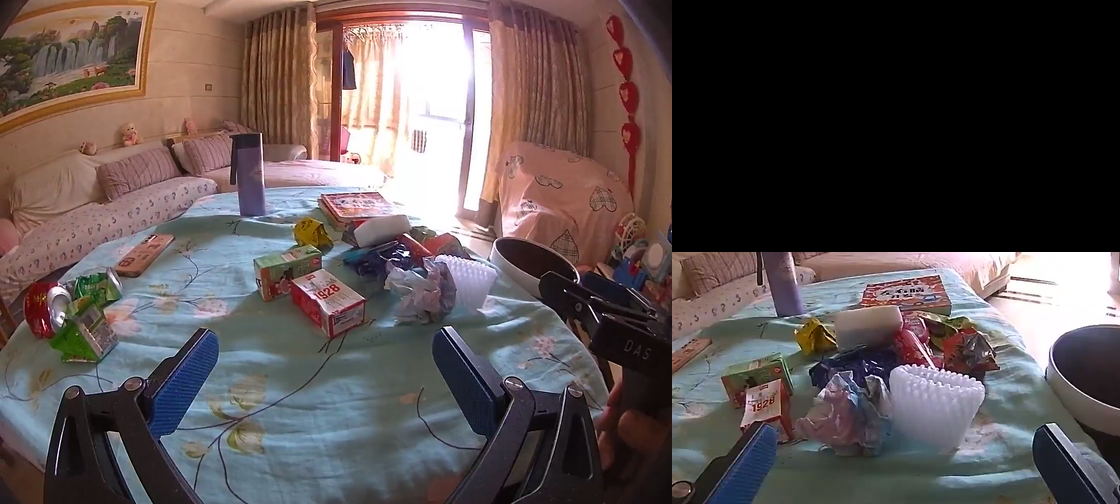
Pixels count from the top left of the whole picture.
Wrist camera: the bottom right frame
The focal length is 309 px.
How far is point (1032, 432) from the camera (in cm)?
24.8
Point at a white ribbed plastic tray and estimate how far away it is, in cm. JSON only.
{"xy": [936, 410], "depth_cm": 24.1}
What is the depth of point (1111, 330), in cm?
35.6
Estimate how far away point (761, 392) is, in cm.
32.2
